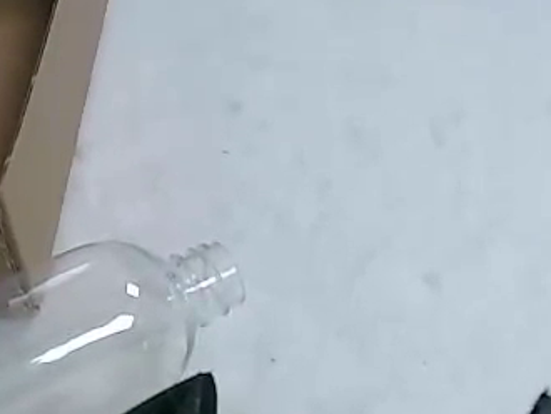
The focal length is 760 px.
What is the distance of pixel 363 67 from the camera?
275 mm

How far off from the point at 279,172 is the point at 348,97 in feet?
0.139

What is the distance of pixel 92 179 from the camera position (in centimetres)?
23.5

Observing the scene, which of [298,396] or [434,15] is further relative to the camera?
[434,15]

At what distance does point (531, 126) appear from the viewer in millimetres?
264

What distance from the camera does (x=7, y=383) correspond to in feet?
0.623

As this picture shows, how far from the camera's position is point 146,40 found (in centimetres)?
27.6

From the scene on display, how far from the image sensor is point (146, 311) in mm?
205

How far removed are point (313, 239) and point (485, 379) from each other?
0.062 meters

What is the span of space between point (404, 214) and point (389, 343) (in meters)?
0.046

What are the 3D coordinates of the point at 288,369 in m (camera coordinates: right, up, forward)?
(0.003, -0.043, 0.200)

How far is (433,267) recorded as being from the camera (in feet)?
0.735

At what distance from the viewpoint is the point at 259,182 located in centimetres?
23.9

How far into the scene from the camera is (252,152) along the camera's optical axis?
246 mm

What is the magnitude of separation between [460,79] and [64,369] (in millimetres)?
169

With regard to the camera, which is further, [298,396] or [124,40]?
[124,40]

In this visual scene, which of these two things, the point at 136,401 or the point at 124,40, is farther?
the point at 124,40

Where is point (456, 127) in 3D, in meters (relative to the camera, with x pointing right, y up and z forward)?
(0.060, 0.026, 0.260)

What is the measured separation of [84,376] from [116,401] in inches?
0.44

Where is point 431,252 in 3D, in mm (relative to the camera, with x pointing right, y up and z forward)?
(46, -14, 228)

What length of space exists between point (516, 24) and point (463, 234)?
10.5 cm
